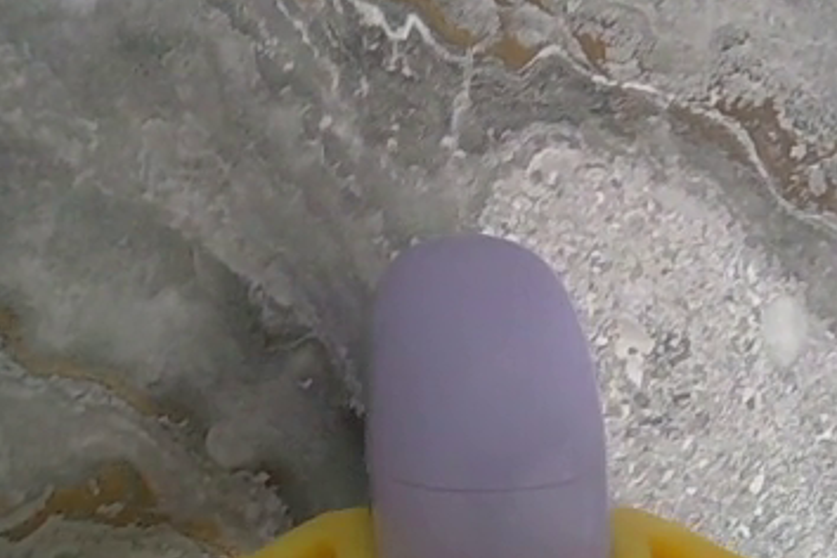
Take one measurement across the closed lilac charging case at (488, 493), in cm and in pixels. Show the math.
Real size: about 1.9 cm
Opposite edges: (373, 506), (606, 480)
Apparent size = sqrt((606 - 373)^2 + (506 - 480)^2) = 234 px
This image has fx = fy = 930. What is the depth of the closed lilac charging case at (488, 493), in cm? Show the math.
Depth = focal length * real size / apparent size = 930 * 1.9 / 234 = 7.6 cm
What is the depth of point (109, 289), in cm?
10.3
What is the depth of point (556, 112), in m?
0.139
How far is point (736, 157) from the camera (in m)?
0.159
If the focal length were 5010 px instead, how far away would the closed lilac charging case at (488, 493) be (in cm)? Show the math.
Depth = focal length * real size / apparent size = 5010 * 1.9 / 234 = 40.7 cm
